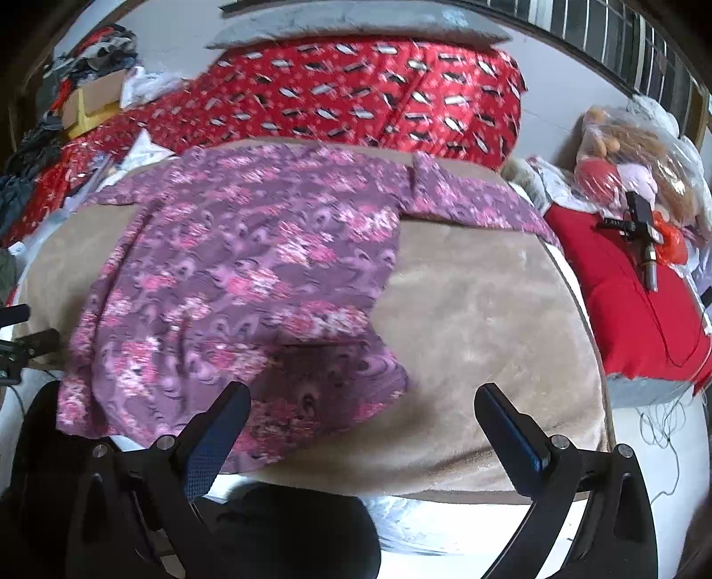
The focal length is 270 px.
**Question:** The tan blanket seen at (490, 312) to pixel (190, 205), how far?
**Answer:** ~403 mm

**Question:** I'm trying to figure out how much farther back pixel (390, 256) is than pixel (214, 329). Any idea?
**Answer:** ~82 mm

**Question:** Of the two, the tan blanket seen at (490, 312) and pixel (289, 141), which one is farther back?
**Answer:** Pixel (289, 141)

